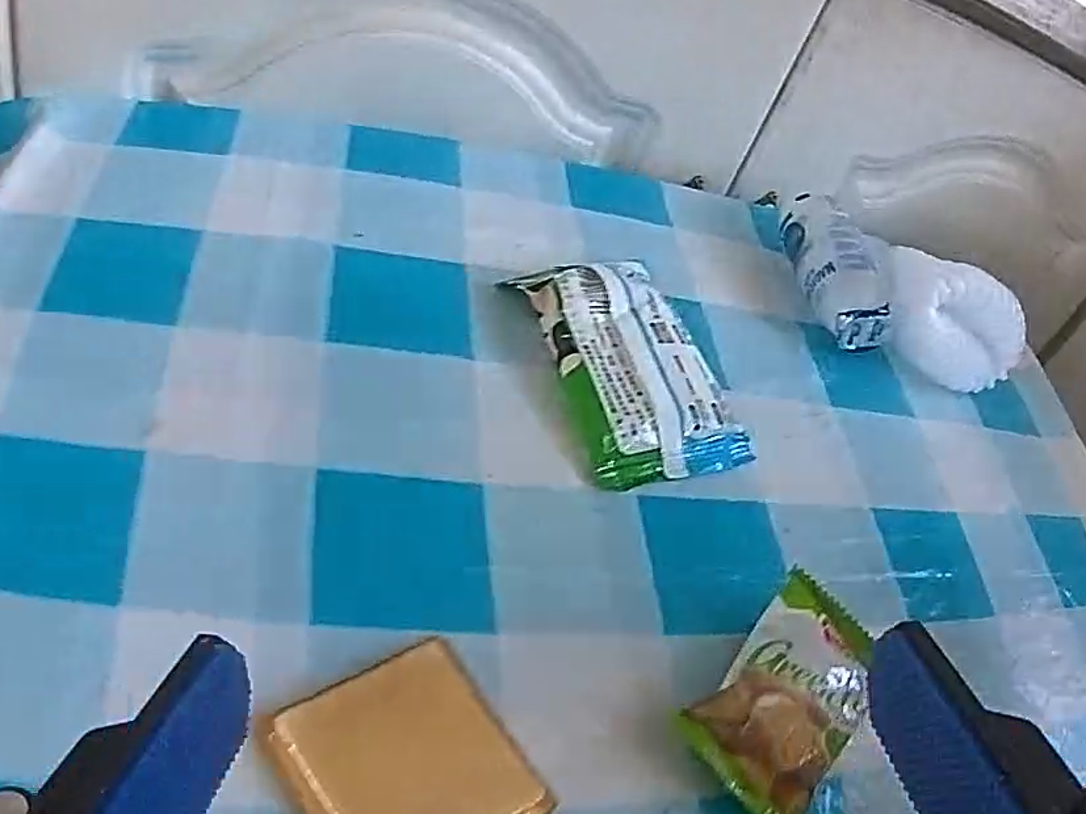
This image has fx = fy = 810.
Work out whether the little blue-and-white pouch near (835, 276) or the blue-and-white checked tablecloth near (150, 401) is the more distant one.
That would be the little blue-and-white pouch.
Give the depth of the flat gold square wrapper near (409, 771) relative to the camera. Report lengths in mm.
Somewhere near 193 millimetres.
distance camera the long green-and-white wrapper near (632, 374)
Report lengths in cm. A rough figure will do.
Close to 31 centimetres.
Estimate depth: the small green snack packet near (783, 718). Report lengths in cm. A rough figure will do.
I'd estimate 22 centimetres.
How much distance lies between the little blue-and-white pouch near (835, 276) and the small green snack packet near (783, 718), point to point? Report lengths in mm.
About 231 millimetres apart.
